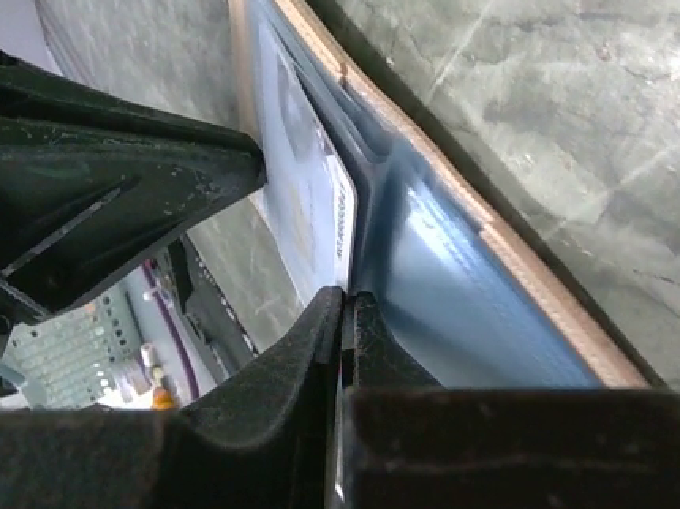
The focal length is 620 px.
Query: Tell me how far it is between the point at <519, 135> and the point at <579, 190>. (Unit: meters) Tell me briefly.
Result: 0.014 metres or so.
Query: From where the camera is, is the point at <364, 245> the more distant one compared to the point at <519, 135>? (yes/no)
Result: yes
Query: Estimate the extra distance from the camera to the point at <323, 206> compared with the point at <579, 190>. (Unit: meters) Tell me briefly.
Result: 0.057 metres.
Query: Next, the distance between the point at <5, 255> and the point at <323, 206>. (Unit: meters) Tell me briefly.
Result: Best guess: 0.101 metres.
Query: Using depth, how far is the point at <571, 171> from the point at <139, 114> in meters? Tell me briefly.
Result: Looks like 0.138 metres.
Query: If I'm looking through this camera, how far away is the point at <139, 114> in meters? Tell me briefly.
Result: About 0.188 metres from the camera.
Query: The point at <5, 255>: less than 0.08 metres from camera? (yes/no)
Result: no
